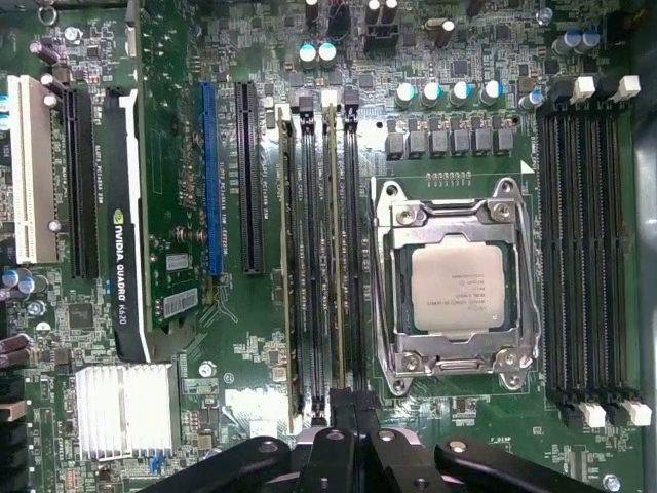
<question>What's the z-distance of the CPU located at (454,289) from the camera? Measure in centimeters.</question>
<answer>around 19.0 cm</answer>
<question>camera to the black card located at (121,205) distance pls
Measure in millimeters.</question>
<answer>around 128 mm</answer>
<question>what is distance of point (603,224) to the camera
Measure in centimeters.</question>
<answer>around 19.7 cm</answer>
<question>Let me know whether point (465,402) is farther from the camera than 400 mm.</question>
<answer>no</answer>
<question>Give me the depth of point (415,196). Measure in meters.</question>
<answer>around 0.197 m</answer>
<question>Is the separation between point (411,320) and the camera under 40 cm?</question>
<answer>yes</answer>
